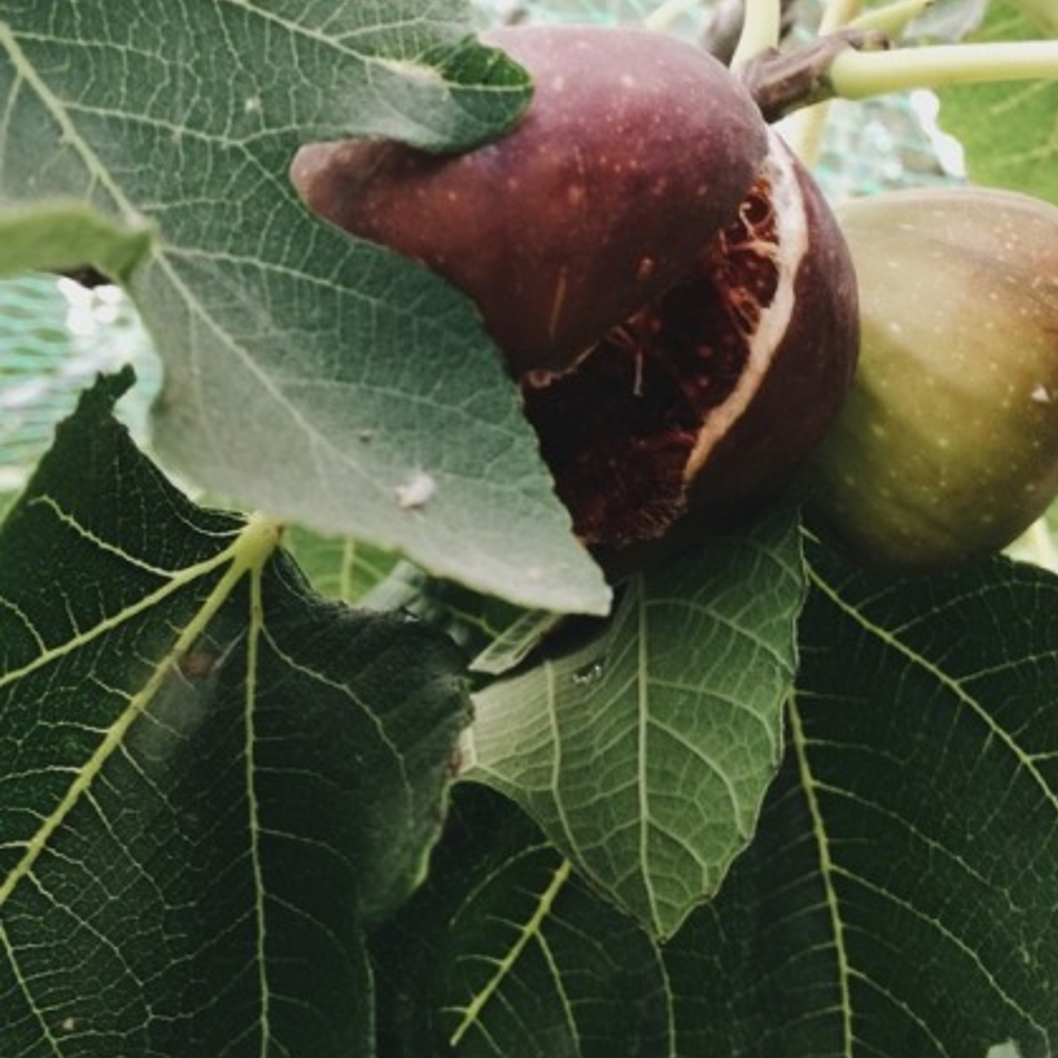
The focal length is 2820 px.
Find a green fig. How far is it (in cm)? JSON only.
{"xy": [968, 374], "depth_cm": 31.7}
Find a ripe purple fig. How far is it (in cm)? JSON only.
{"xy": [627, 273], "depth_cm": 28.2}
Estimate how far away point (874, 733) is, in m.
0.36
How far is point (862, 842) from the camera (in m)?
0.36
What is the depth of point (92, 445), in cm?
31.0
